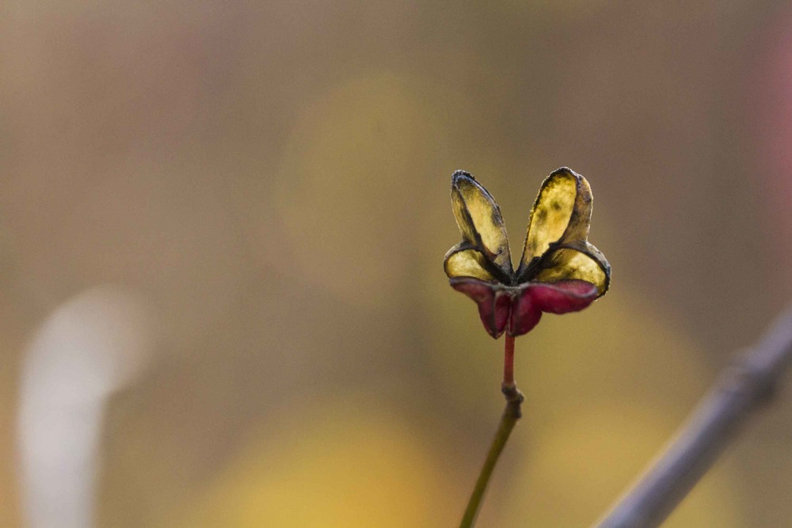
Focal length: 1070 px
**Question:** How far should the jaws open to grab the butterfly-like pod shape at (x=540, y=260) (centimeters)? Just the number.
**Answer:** 1.3

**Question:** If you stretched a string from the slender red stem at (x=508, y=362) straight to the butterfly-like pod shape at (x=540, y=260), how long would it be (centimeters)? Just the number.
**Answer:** 0.9

